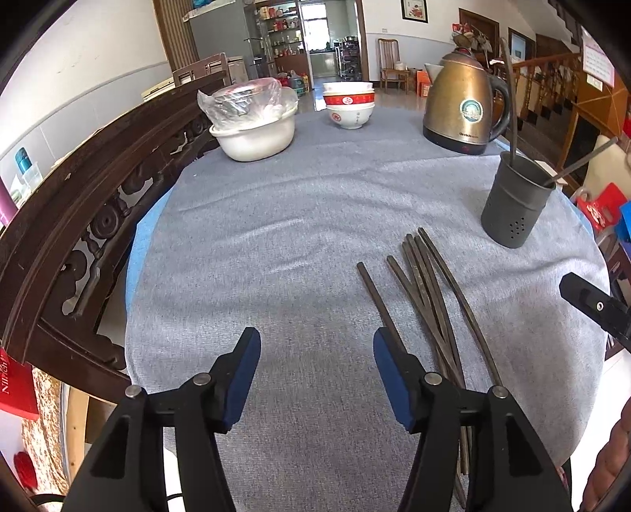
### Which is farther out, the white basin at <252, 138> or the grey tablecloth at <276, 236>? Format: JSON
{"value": "white basin"}

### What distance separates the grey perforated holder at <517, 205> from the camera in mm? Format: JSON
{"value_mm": 192}

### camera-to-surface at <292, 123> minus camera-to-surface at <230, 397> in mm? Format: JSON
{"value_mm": 348}

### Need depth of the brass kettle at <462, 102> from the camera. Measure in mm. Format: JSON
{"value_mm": 312}

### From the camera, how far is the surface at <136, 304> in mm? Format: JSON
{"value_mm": 246}

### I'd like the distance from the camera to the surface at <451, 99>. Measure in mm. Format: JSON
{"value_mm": 321}

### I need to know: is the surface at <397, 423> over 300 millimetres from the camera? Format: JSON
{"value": false}

